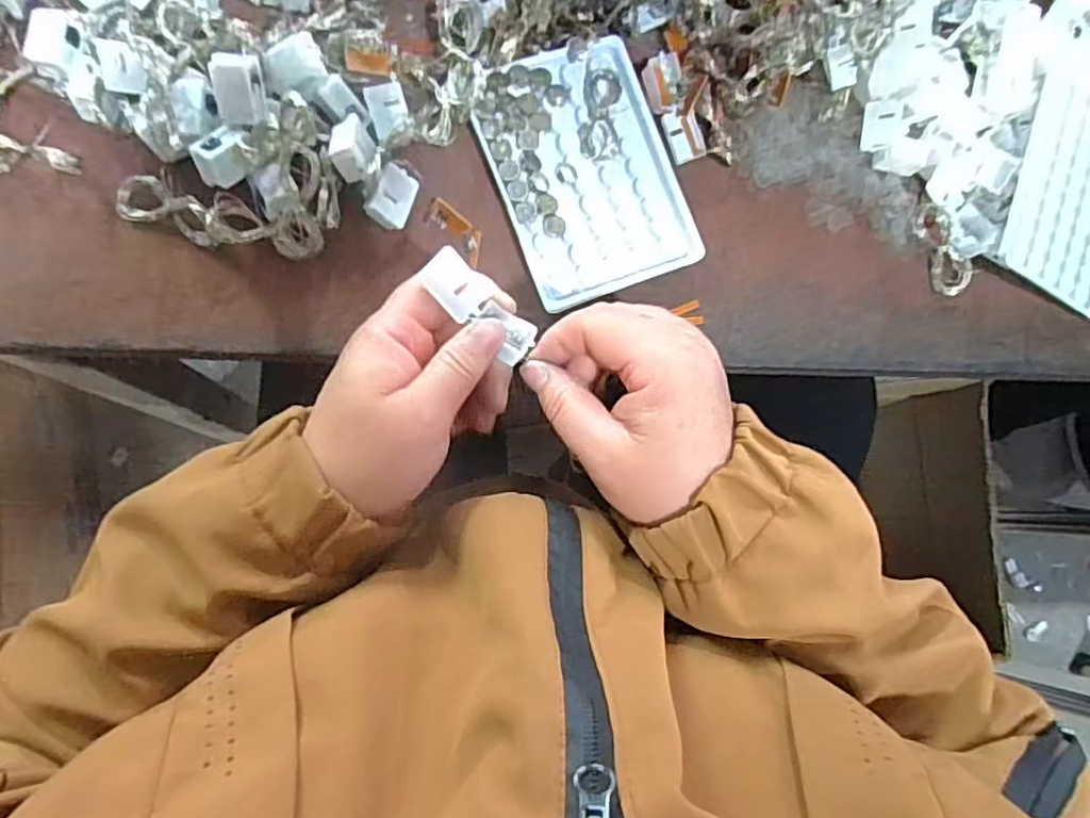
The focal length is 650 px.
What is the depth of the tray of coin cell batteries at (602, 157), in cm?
35.4
